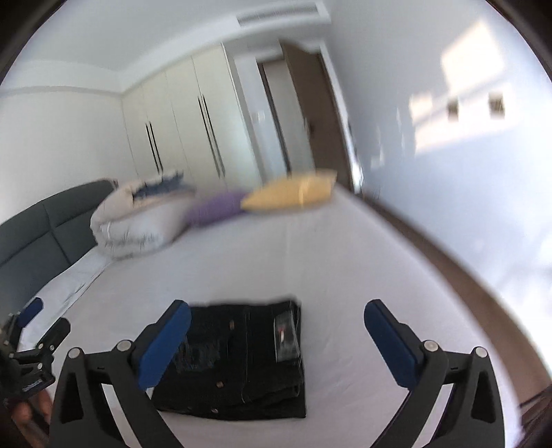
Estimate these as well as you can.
What's the 3D distance the surface at (149,206) to the surface at (175,377)?
Answer: approx. 97.5cm
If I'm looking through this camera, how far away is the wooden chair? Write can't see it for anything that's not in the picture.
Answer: can't see it
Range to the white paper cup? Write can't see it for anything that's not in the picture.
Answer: can't see it
